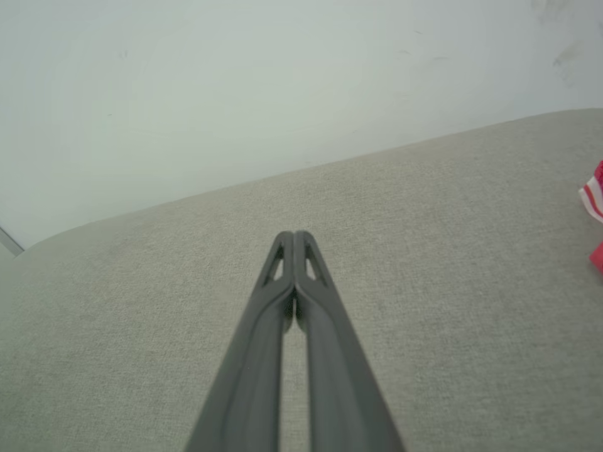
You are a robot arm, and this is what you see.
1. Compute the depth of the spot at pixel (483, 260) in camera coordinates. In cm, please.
24 cm
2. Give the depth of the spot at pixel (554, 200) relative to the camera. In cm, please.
27 cm
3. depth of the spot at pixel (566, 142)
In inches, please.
13 in
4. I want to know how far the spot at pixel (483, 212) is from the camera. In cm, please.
28 cm
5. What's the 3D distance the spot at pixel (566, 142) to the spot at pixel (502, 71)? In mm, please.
252 mm
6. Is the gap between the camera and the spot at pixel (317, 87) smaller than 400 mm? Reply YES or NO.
NO
